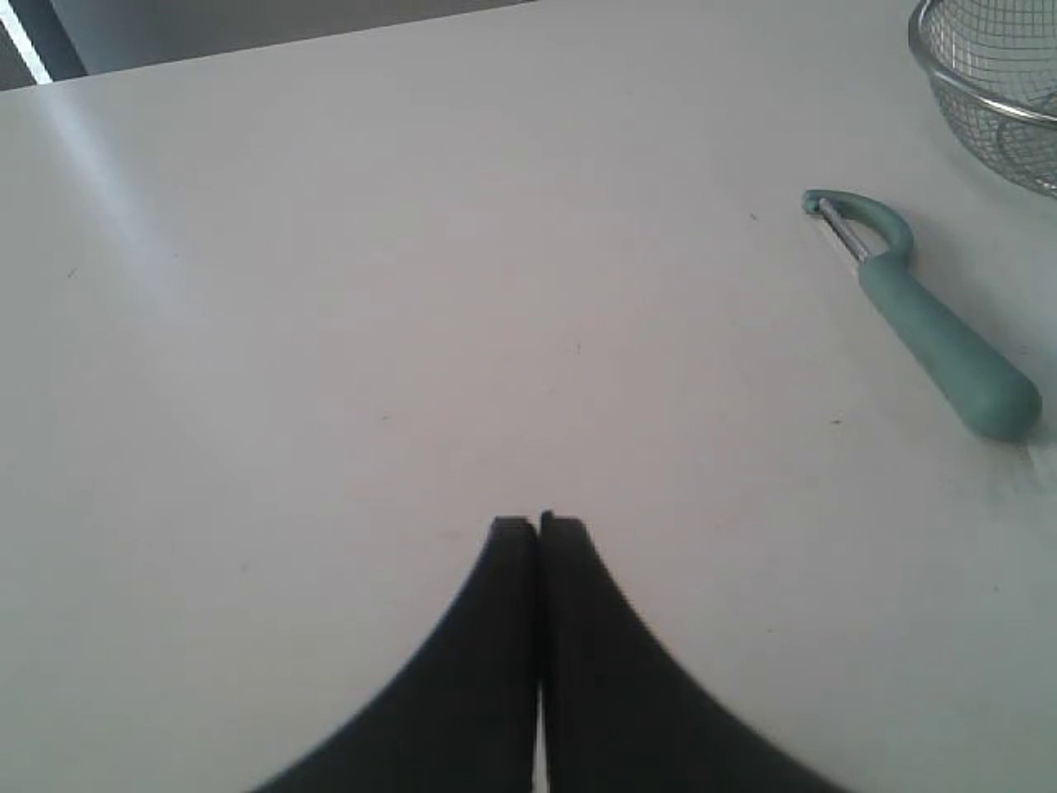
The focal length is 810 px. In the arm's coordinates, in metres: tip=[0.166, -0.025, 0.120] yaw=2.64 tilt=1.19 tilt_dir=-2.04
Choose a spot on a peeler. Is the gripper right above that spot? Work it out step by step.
Peeler: pixel (932, 322)
Spot straight below the gripper: below the image
Offset right in the image ~ 0.142 m
Offset up in the image ~ 0.169 m
Image right, in the arm's axes = (cos(yaw), sin(yaw)) = (cos(2.64), sin(2.64)) = (-0.877, 0.481)
Image up, in the arm's axes = (-sin(yaw), cos(yaw)) = (-0.481, -0.877)
Move = offset right * image right + offset up * image up = 0.142 * (-0.877, 0.481) + 0.169 * (-0.481, -0.877) = (-0.206, -0.080) m
New position = tip + move = (0.166, -0.025) + (-0.206, -0.080) = (-0.040, -0.105) m
Distance to move = sqrt((-0.206)**2 + (-0.080)**2) = 0.221 m
Lined up (within 0.02 m)? 0.221 >= 0.02, so no
